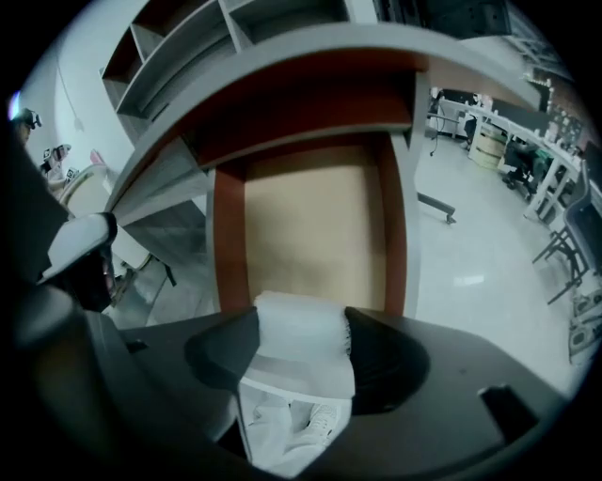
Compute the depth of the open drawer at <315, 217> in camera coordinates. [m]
0.165
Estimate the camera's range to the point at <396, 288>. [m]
0.113
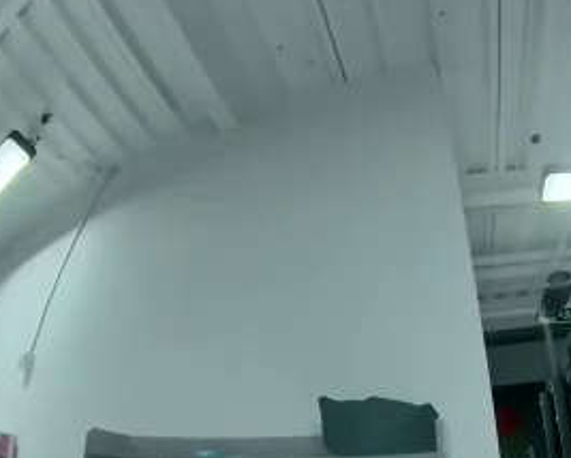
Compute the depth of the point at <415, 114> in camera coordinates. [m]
1.176
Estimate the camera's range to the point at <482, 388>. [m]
0.460
